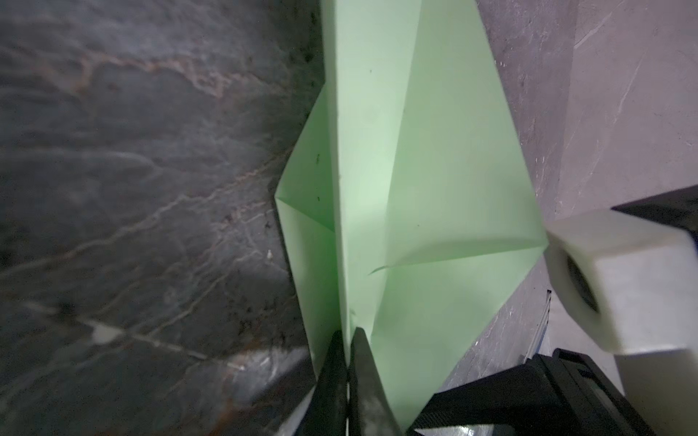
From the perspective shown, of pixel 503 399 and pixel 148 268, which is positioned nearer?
pixel 148 268

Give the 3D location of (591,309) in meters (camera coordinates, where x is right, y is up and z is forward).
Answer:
(0.075, -0.030, 0.075)

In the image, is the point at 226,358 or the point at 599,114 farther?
the point at 599,114

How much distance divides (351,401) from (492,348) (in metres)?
0.267

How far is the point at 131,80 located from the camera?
4.8cm

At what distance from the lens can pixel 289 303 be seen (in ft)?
0.259

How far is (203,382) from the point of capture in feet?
0.208

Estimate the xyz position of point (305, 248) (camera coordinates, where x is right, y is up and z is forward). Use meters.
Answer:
(-0.014, -0.013, 0.079)

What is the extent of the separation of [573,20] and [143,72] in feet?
1.982

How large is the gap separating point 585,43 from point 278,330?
2.257 ft

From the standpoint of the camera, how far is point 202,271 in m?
0.060

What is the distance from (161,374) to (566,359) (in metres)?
0.165

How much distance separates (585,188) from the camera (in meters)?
0.503

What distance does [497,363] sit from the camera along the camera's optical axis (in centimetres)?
28.8

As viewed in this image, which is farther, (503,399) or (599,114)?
(599,114)

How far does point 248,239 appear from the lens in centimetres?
6.7

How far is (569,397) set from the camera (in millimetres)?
97
